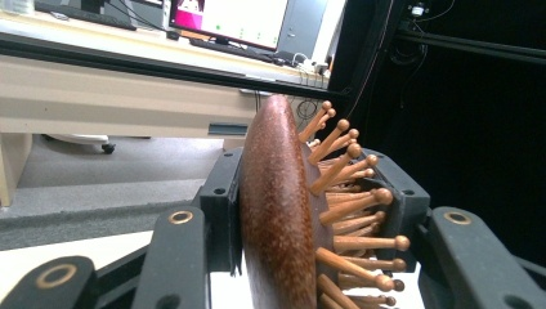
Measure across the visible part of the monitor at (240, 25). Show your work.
True size ≈ 61.1 cm
Edges: (170, 25), (281, 25)
Size in pixels = 281 − 170 = 111 px
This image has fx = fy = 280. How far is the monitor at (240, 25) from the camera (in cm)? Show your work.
Distance = focal length × true size ÷ size in pixels = 280 × 61.1 ÷ 111 = 154.1 cm
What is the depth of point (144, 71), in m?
0.854
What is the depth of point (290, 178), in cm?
7.4
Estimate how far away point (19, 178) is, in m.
1.267
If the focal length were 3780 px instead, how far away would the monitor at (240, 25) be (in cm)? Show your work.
Distance = focal length × true size ÷ size in pixels = 3780 × 61.1 ÷ 111 = 2080.7 cm
